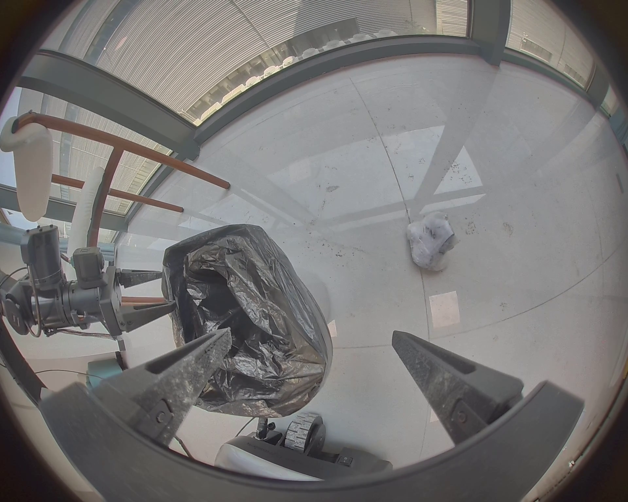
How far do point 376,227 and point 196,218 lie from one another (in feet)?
2.300

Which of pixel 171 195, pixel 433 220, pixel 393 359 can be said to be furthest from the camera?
pixel 171 195

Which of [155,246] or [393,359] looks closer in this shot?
[393,359]

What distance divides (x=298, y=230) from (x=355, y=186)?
18.5cm

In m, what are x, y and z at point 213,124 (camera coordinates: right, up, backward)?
(-0.466, 0.599, -0.608)

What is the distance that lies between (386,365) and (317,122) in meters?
0.703

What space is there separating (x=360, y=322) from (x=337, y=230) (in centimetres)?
22.3

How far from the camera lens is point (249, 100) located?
540 mm

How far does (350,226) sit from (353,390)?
0.412m

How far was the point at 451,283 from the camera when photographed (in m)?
0.298

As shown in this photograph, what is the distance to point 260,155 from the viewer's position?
529 mm

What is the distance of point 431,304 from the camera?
311 mm

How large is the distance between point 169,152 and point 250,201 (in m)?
0.916

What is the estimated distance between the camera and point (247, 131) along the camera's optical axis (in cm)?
57.6

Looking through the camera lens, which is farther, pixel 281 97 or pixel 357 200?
pixel 281 97

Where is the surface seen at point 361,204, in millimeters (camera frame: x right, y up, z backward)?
(118, 113, -390)

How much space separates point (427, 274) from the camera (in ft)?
1.053

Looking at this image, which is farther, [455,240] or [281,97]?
[281,97]

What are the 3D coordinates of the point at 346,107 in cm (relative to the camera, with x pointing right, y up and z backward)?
(10.6, 45.1, -42.7)

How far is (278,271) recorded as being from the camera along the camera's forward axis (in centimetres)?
13.1

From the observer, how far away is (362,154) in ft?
1.309

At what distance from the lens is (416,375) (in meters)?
0.064

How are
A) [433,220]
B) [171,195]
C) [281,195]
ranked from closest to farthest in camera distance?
[433,220] → [281,195] → [171,195]
